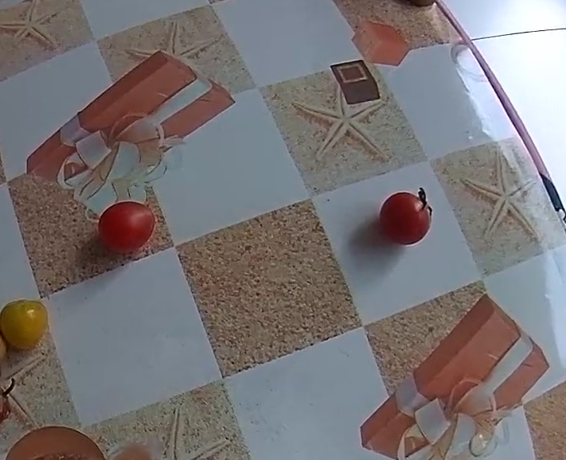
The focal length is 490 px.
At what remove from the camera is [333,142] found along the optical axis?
0.24 m

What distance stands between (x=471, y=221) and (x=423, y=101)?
0.223ft

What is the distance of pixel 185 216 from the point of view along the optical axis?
222 millimetres

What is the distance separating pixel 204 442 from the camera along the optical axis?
193 millimetres

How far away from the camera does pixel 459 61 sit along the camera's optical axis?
264 mm

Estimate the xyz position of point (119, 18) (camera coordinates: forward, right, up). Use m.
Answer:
(0.251, -0.084, 0.125)

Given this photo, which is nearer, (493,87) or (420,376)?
(420,376)

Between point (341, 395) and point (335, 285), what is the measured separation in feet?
0.16

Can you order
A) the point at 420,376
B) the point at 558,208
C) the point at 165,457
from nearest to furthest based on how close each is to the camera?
the point at 165,457 → the point at 420,376 → the point at 558,208

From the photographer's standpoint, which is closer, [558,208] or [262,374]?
[262,374]

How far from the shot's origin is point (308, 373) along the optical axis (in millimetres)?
207

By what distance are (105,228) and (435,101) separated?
0.18 meters

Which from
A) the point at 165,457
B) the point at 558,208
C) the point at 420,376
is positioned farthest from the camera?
the point at 558,208

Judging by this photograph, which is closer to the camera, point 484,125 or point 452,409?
point 452,409

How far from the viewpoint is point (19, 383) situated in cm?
19.1

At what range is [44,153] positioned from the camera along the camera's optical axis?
0.22 m

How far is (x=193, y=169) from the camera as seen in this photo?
22.9 centimetres

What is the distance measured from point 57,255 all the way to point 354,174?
145 millimetres

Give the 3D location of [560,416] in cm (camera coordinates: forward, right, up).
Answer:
(21.1, 14.8, -8.3)

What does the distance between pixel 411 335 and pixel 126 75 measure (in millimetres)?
189

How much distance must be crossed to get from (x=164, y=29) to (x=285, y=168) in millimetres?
105

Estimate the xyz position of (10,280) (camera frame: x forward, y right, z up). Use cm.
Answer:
(20.3, -12.6, -2.0)

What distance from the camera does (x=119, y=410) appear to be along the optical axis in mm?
193
